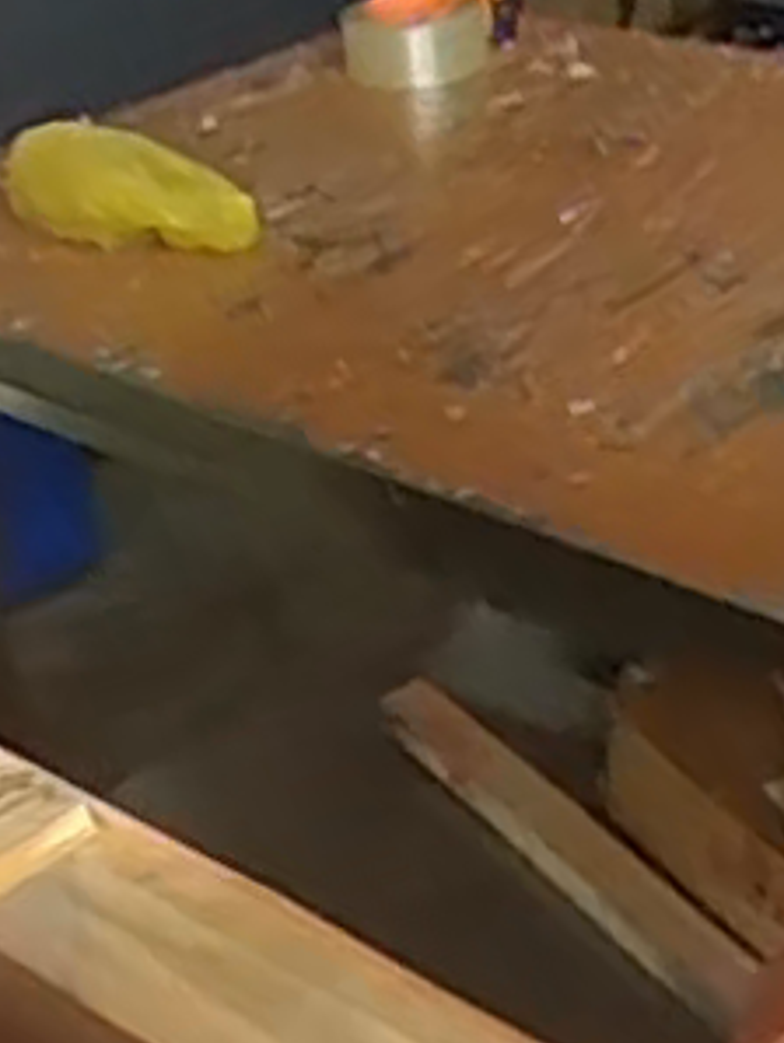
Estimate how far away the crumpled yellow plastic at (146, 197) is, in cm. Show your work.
Opposite edges: (0, 163), (261, 221)
Physical span ≈ 19.4 cm
Span in the image = √((261 − 0)² + (221 − 163)²) = 267 px
Focal length ≈ 1990 px
Distance = focal length × physical span / span in the image = 1990 × 19.4 / 267 = 144.6 cm
